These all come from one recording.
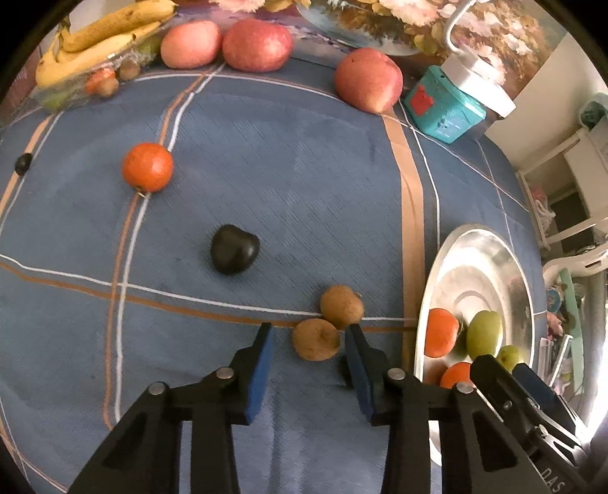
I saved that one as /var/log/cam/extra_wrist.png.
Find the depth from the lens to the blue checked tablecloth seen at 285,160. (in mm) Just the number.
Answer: 163
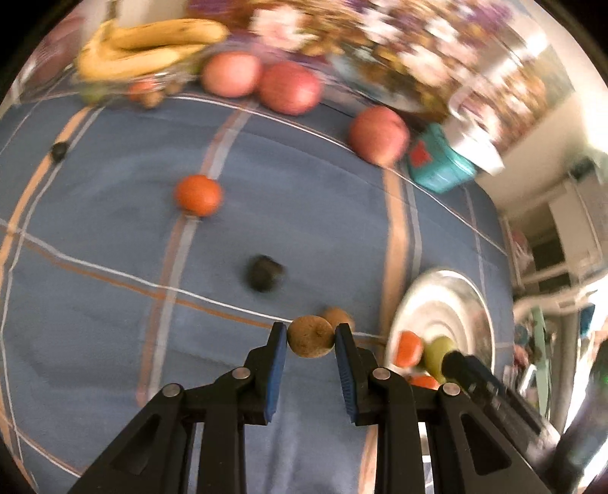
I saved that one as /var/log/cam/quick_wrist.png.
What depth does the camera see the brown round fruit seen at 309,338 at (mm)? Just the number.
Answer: 121
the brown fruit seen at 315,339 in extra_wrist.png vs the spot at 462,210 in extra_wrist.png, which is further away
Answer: spot at 462,210 in extra_wrist.png
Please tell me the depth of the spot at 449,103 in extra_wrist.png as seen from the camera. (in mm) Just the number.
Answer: 187
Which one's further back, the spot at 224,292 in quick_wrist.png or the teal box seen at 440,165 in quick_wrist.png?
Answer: teal box seen at 440,165 in quick_wrist.png
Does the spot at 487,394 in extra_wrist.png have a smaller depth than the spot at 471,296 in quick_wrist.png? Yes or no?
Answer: yes
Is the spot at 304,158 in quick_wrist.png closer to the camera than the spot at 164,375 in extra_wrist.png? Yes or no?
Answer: no
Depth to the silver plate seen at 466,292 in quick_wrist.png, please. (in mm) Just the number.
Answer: 267
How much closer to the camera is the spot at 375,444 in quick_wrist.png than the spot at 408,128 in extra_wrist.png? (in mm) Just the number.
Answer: 45
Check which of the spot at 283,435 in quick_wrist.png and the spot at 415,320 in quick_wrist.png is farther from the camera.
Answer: spot at 415,320 in quick_wrist.png
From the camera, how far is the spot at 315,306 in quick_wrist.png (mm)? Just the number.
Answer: 200
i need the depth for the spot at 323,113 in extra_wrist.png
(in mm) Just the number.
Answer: 189
